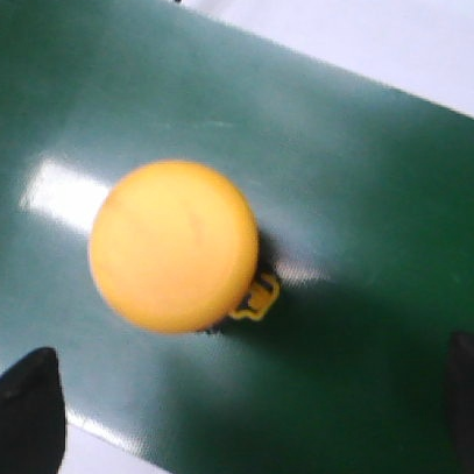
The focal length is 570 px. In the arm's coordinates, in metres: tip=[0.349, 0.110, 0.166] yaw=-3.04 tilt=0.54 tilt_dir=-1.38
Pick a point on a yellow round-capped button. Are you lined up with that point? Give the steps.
Yellow round-capped button: at (175, 239)
Going straight down, the gripper lands at: (274, 365)
Offset right in the picture ≈ -0.018 m
Offset up in the picture ≈ 0.031 m
Picture right, in the arm's axes = (cos(yaw), sin(yaw)) = (cos(-3.04), sin(-3.04)) = (-0.995, -0.101)
Picture up, in the arm's axes = (-sin(yaw), cos(yaw)) = (0.101, -0.995)
Move = offset right * picture right + offset up * picture up = -0.018 * (-0.995, -0.101) + 0.031 * (0.101, -0.995) = (0.021, -0.029) m
New position = tip + move = (0.349, 0.110) + (0.021, -0.029) = (0.370, 0.081) m
Distance to move = sqrt(0.021^2 + (-0.029)^2) = 0.036 m
Lined up (within 0.02 m)? 0.036 >= 0.02, so no
